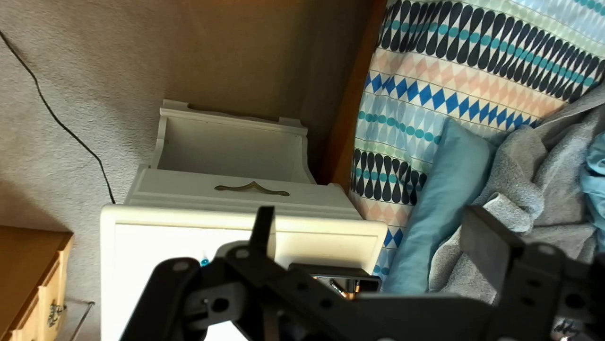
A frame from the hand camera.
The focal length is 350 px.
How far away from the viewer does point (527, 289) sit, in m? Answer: 0.089 m
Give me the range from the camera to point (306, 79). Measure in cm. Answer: 115.7 cm
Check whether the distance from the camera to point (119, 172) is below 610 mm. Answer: nope
